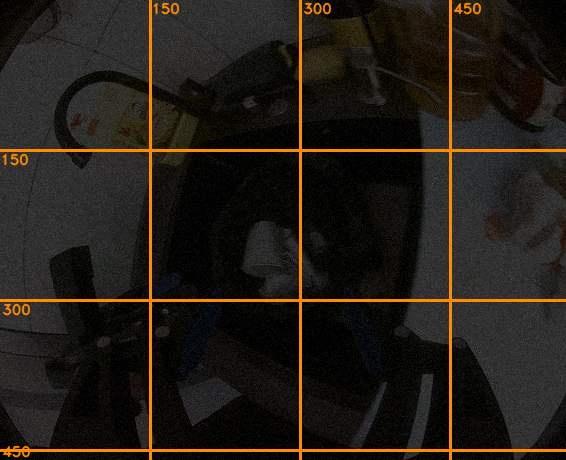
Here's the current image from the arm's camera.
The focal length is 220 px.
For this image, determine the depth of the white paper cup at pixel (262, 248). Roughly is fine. Around 373 millimetres.
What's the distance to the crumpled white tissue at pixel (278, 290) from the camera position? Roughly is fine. Around 336 millimetres.
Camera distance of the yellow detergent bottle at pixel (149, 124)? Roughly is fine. Around 309 millimetres.
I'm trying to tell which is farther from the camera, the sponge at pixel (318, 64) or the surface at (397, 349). The sponge at pixel (318, 64).
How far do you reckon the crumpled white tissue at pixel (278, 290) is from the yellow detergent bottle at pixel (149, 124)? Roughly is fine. Around 379 millimetres.
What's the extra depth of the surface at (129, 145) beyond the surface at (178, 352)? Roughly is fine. Around 234 millimetres.
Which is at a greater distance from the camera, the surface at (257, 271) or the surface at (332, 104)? The surface at (257, 271).
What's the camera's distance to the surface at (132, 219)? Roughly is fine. Around 387 millimetres.
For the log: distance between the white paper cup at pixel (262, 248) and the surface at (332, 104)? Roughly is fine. Around 253 millimetres.
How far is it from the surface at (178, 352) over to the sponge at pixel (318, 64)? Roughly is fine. Around 326 millimetres.
